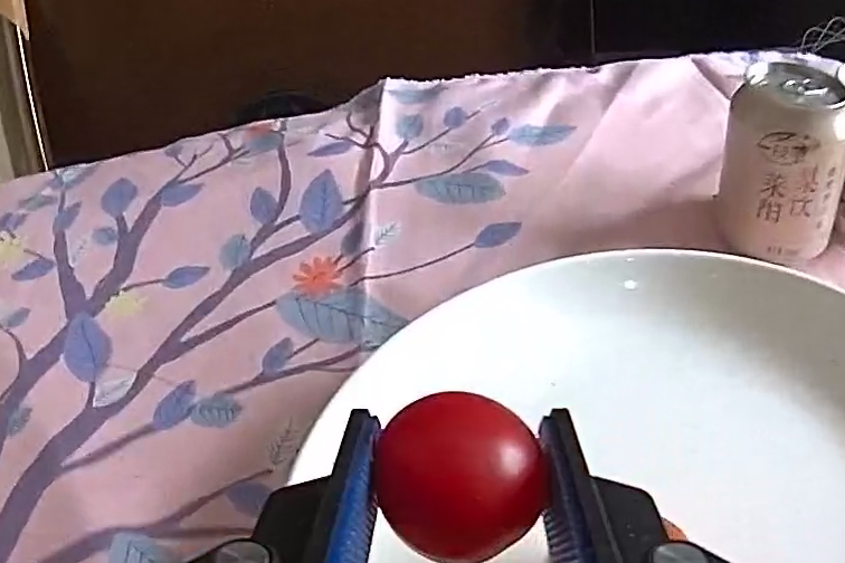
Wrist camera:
What's the actual width across the red tomato at (456, 466)?
=> 3 centimeters
